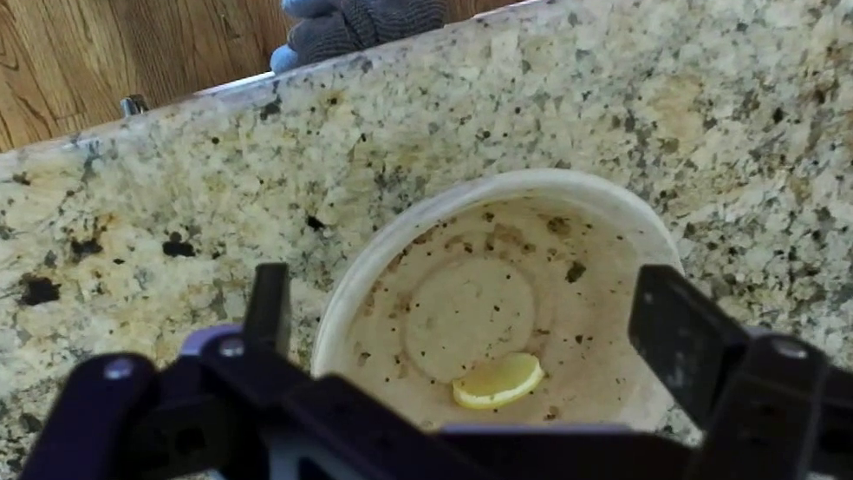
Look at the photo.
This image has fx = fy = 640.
The maximum extent of the lemon slice is roughly 5 centimeters.
